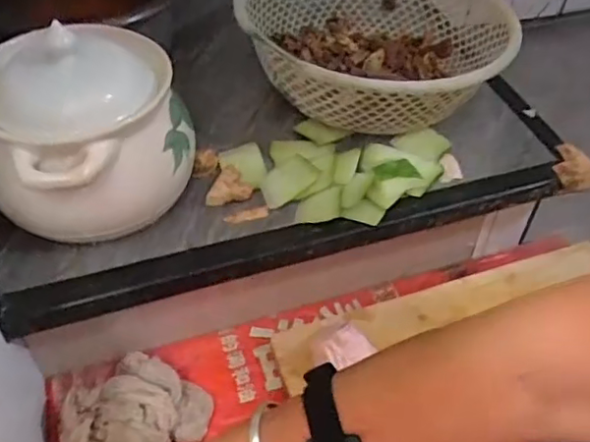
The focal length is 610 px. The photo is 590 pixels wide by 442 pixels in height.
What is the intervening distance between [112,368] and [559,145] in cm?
51.2

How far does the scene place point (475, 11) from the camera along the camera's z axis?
699 millimetres

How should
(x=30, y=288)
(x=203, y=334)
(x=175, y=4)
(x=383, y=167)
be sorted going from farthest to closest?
1. (x=175, y=4)
2. (x=203, y=334)
3. (x=383, y=167)
4. (x=30, y=288)

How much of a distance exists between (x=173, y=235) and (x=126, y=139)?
100mm

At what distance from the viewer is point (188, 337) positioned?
636 mm

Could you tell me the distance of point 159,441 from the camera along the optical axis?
52.3 centimetres

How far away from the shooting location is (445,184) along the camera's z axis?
59.0cm

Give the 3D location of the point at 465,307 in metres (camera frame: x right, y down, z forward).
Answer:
(0.181, 0.093, 0.637)

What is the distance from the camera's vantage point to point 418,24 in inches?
29.62

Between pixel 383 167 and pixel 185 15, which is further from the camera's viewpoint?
pixel 185 15

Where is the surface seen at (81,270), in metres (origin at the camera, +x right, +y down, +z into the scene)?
(-0.177, 0.041, 0.515)

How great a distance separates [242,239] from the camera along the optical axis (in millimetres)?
541

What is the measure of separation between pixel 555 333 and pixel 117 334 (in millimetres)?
436

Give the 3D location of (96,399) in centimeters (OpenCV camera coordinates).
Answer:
(-17.3, 15.6, 54.4)

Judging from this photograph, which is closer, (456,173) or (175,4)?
(456,173)

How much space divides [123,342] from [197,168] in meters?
0.19

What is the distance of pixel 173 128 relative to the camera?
515 mm

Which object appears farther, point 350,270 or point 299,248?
point 350,270

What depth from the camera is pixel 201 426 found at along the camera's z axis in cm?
55.6

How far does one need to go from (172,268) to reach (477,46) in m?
0.43

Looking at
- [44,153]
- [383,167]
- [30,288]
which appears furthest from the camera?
[383,167]

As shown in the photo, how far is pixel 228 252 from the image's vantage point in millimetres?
530

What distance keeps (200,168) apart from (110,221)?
0.11 m
